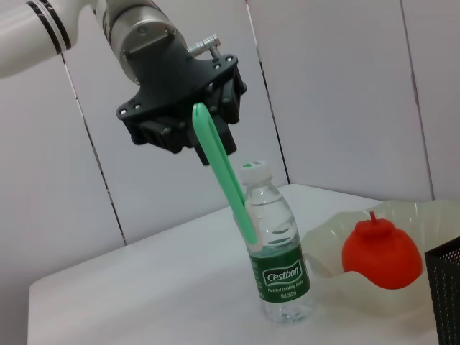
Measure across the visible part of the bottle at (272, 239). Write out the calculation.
Physical size ≈ 17.7 cm
Edge pixels: (254, 162), (292, 321)
Size in the image = √((292 - 254)² + (321 - 162)²) = 163 px
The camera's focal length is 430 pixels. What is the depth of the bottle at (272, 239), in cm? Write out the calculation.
Depth = focal length × physical size / size in the image = 430 × 17.7 / 163 = 46.7 cm
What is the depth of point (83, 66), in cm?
83.6
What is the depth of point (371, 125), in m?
0.751
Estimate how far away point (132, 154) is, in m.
0.889
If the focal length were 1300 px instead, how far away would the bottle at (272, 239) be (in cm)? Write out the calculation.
Depth = focal length × physical size / size in the image = 1300 × 17.7 / 163 = 141.2 cm
